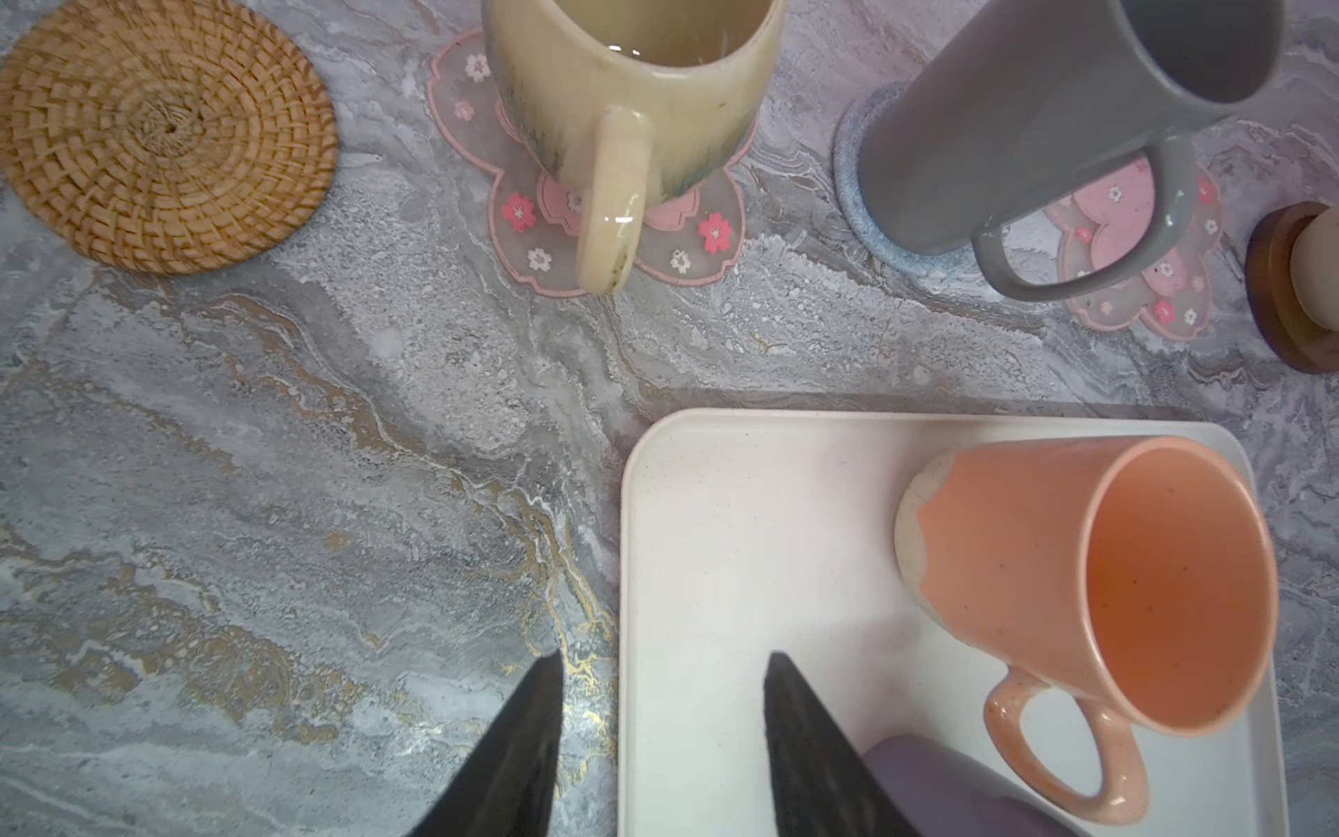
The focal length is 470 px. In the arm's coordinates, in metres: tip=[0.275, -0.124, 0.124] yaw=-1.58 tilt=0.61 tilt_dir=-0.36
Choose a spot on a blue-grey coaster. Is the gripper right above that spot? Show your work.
Blue-grey coaster: at (867, 109)
Where the gripper would land: (597, 563)
Offset right in the image: about 0.143 m
Offset up in the image: about 0.219 m
Image right, in the arm's axes = (cos(yaw), sin(yaw)) = (cos(-1.58), sin(-1.58)) = (-0.009, -1.000)
Image up, in the arm's axes = (-sin(yaw), cos(yaw)) = (1.000, -0.009)
Move = offset right * image right + offset up * image up = 0.143 * (-0.009, -1.000) + 0.219 * (1.000, -0.009) = (0.218, -0.145) m
Target = tip + move = (0.275, -0.124) + (0.218, -0.145) = (0.493, -0.269) m
Distance to move = sqrt(0.218^2 + (-0.145)^2) = 0.262 m
Lined up (within 0.02 m)? 0.262 >= 0.02, so no
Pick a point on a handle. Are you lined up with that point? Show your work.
Handle: at (1118, 806)
Where the gripper would land: (597, 563)
Offset right in the image: about 0.160 m
Offset up in the image: about -0.064 m
Image right, in the arm's axes = (cos(yaw), sin(yaw)) = (cos(-1.58), sin(-1.58)) = (-0.009, -1.000)
Image up, in the arm's axes = (-sin(yaw), cos(yaw)) = (1.000, -0.009)
Move = offset right * image right + offset up * image up = 0.160 * (-0.009, -1.000) + (-0.064) * (1.000, -0.009) = (-0.065, -0.159) m
Target = tip + move = (0.275, -0.124) + (-0.065, -0.159) = (0.210, -0.283) m
Distance to move = sqrt((-0.065)^2 + (-0.159)^2) = 0.172 m
Lined up (within 0.02 m)? 0.172 >= 0.02, so no
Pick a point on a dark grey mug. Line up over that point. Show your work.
Dark grey mug: at (1062, 88)
Where the gripper would land: (597, 563)
Offset right in the image: about 0.143 m
Offset up in the image: about 0.156 m
Image right, in the arm's axes = (cos(yaw), sin(yaw)) = (cos(-1.58), sin(-1.58)) = (-0.009, -1.000)
Image up, in the arm's axes = (-sin(yaw), cos(yaw)) = (1.000, -0.009)
Move = offset right * image right + offset up * image up = 0.143 * (-0.009, -1.000) + 0.156 * (1.000, -0.009) = (0.155, -0.144) m
Target = tip + move = (0.275, -0.124) + (0.155, -0.144) = (0.430, -0.268) m
Distance to move = sqrt(0.155^2 + (-0.144)^2) = 0.212 m
Lined up before moving (within 0.02 m)? 0.212 >= 0.02, so no
